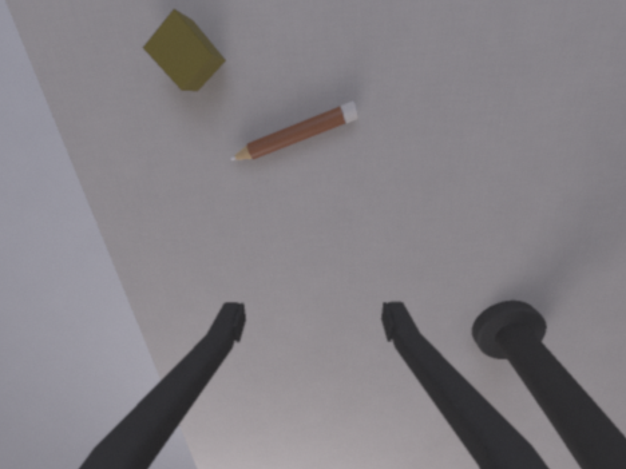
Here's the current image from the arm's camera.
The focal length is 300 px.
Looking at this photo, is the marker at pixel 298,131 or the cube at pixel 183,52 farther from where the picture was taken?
the marker
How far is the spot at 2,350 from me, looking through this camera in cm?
approximately 141.6 cm
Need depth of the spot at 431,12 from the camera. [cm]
approximately 27.4 cm
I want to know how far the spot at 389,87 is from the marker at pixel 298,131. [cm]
approximately 9.9 cm
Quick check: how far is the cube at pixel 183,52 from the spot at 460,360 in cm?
approximately 50.7 cm
